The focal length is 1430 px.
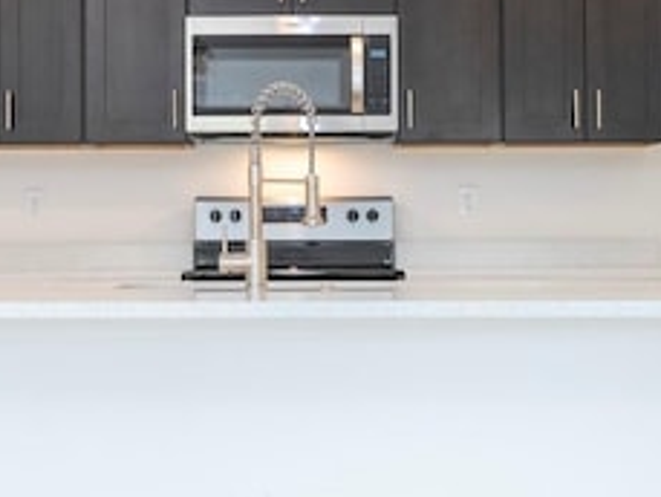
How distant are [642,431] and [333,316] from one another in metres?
0.67

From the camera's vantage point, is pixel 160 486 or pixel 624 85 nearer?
pixel 160 486

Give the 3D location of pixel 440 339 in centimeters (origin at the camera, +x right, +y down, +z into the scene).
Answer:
(21, 17, 269)

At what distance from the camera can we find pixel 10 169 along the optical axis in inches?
200

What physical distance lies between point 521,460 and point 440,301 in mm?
427

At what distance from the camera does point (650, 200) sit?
5.15m

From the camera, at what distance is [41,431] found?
8.82 feet

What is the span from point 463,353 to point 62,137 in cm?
244

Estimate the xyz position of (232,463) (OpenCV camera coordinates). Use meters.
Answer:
(-0.19, 0.40, 2.70)

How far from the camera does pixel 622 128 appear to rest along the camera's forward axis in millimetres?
4818

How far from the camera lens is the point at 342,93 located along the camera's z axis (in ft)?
15.6

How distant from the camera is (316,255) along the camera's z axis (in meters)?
4.98

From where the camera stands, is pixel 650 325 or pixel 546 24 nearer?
pixel 650 325

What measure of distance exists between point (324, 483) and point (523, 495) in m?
0.37

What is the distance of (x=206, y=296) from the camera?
9.07 ft

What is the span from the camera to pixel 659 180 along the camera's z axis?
516 centimetres

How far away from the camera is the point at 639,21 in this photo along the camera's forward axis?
15.8 ft

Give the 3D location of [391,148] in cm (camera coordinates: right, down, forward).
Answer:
(22, -36, 508)

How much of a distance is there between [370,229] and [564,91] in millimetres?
819

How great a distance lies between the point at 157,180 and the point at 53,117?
51 cm

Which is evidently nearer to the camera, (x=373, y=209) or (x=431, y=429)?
(x=431, y=429)
